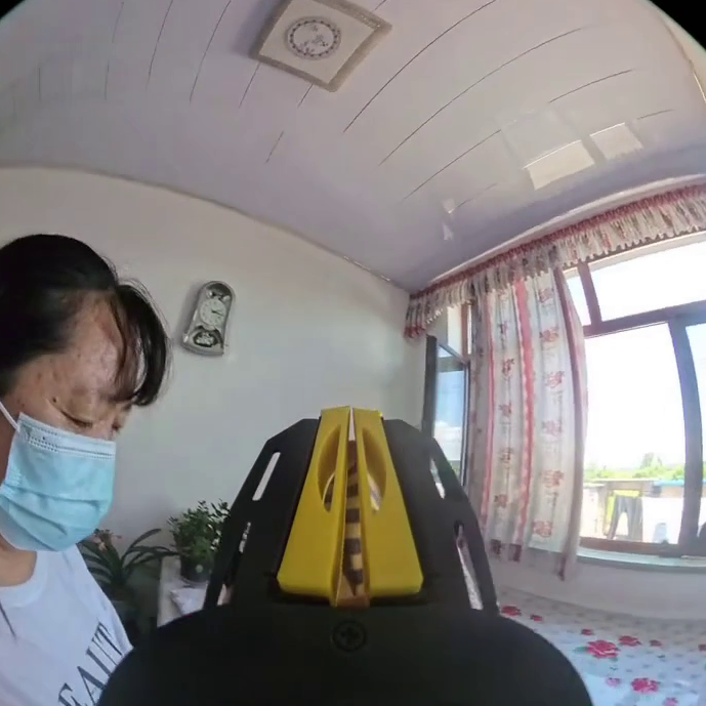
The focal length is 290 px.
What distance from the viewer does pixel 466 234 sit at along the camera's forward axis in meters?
2.439

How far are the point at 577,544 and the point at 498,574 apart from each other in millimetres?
621

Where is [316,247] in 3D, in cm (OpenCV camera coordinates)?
(-33.6, -100.9, 265.9)

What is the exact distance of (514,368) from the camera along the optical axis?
6.939 ft

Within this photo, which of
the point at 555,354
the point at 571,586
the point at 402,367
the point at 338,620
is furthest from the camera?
the point at 402,367

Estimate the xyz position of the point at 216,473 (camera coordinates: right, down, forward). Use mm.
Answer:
(-953, 808, 1719)

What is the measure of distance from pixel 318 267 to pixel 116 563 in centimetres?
282.0

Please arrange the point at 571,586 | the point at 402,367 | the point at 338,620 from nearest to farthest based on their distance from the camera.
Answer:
the point at 338,620
the point at 571,586
the point at 402,367

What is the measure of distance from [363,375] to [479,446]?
1179 mm

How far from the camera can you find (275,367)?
2.165m

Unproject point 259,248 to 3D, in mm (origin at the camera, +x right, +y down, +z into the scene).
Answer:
(-771, -910, 2318)

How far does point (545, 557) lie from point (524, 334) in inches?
66.57

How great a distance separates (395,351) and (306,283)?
1.095 metres

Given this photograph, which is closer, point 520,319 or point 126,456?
point 126,456

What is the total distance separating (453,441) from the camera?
2320mm

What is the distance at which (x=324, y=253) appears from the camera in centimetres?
270.1

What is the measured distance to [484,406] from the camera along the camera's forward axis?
2196 mm

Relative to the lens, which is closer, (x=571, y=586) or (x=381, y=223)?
(x=571, y=586)

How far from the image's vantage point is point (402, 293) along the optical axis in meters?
3.192

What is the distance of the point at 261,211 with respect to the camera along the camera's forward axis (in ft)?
7.494

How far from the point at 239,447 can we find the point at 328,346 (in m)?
1.116

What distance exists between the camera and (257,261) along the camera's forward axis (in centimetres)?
228.4
